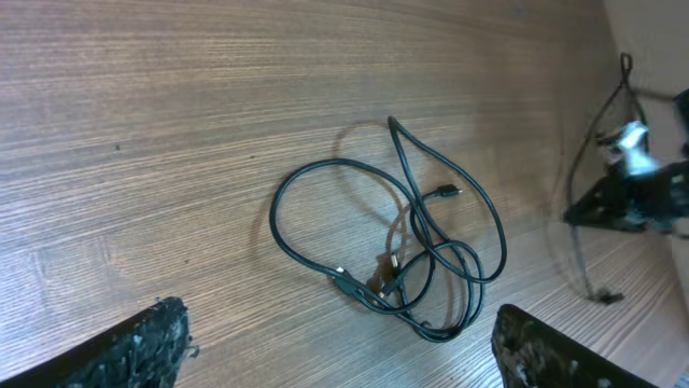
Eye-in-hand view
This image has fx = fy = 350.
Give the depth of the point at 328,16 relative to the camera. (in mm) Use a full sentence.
The point at 328,16 sits 365 millimeters from the camera.
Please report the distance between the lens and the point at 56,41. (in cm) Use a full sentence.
The point at 56,41 sits 24.5 centimeters from the camera.
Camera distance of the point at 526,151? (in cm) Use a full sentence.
The point at 526,151 has a depth from the camera of 50.5 centimeters.
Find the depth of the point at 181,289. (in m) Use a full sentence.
The camera sees the point at 181,289 at a depth of 0.261 meters.
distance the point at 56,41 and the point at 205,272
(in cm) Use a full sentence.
The real-world distance between the point at 56,41 and the point at 205,272 is approximately 19.6 centimeters.
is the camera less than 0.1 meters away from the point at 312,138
No.
